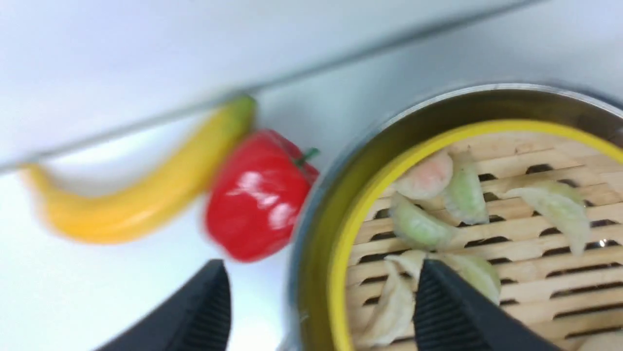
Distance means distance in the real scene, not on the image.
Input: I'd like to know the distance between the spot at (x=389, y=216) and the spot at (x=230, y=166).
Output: My estimate is 10.6 cm.
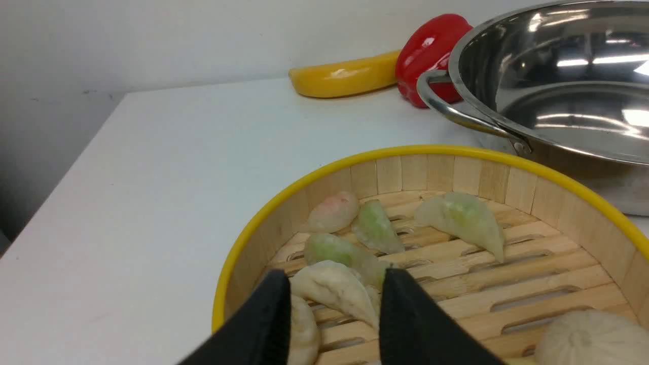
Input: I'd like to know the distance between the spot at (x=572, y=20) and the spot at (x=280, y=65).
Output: My estimate is 31.5 cm.
